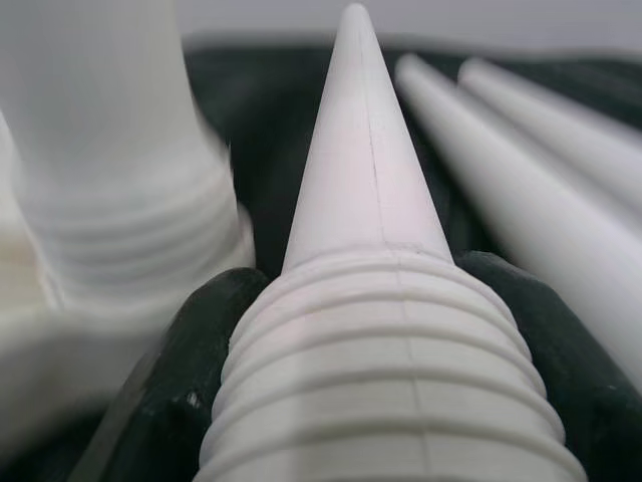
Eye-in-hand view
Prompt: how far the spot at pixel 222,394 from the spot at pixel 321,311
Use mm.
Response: Approximately 19 millimeters.

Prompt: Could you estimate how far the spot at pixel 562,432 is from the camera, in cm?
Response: It's roughly 6.1 centimeters from the lens.

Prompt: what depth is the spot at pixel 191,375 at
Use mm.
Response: Estimated at 61 millimeters.

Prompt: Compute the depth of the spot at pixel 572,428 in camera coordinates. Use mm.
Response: Roughly 62 millimeters from the viewpoint.

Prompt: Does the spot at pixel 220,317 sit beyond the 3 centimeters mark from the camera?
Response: yes

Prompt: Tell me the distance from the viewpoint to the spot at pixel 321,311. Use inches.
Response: 2.4 inches or so.

